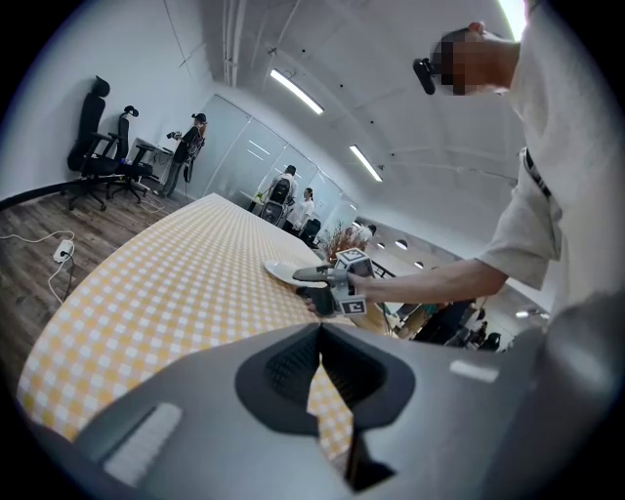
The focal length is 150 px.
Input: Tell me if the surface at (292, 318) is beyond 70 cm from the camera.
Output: No
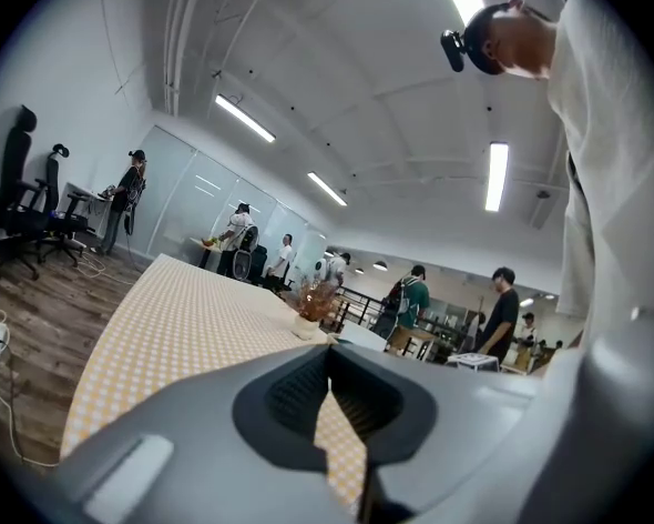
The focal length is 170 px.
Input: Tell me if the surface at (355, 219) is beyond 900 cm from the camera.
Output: No
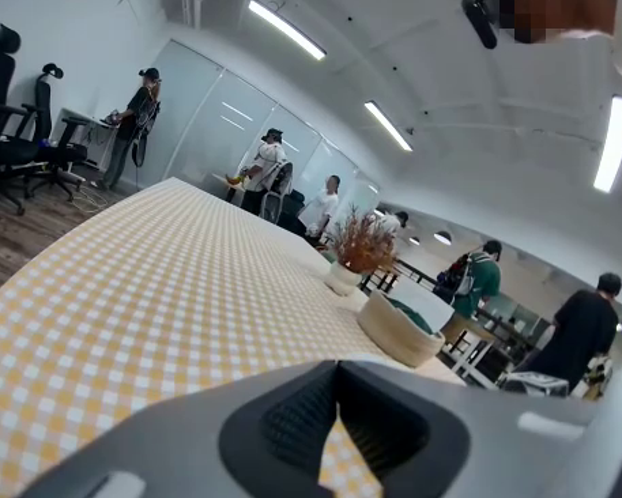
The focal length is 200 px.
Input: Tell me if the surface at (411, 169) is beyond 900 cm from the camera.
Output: No
